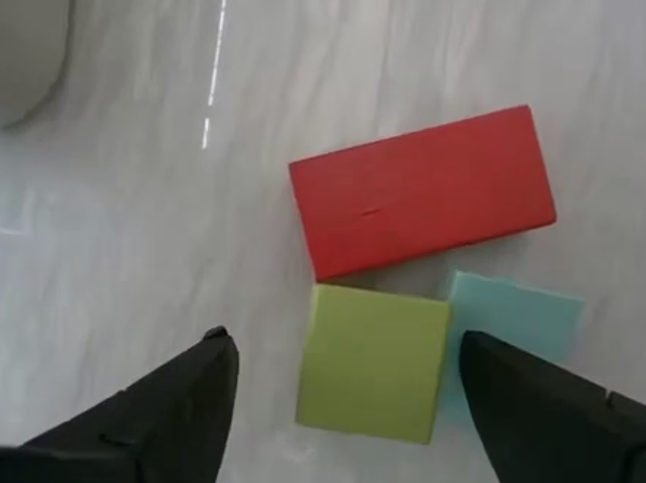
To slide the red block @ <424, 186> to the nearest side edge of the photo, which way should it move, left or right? right
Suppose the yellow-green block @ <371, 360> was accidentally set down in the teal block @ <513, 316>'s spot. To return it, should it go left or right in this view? left
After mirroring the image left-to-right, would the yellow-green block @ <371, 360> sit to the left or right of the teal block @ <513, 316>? right
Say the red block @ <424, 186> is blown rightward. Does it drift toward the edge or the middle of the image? the edge
